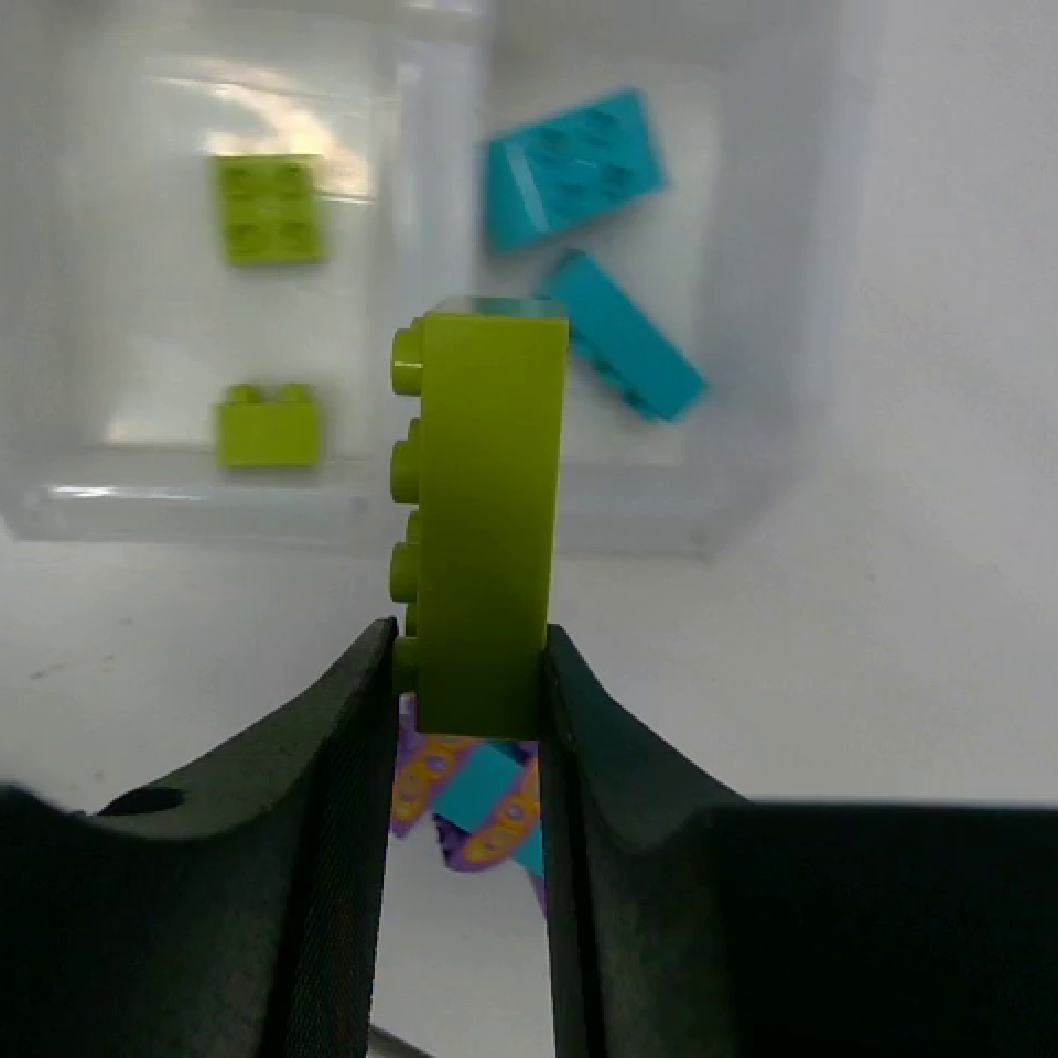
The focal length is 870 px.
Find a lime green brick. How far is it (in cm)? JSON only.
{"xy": [474, 461], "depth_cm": 11.8}
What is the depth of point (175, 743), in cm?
32.0
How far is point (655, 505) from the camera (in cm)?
32.0
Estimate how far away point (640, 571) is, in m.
0.34
